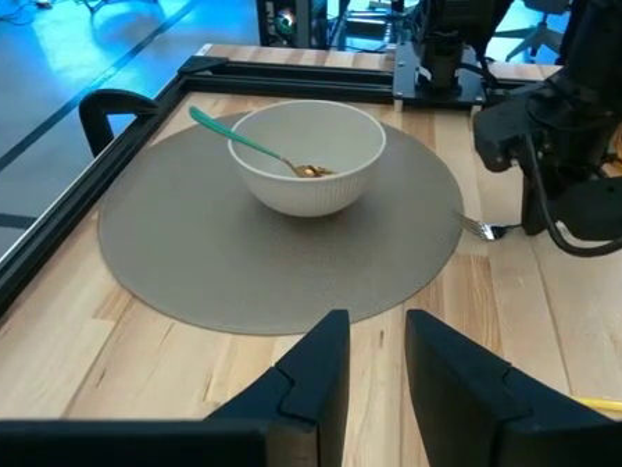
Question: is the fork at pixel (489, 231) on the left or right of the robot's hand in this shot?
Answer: right

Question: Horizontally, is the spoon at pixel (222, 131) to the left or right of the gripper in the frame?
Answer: left

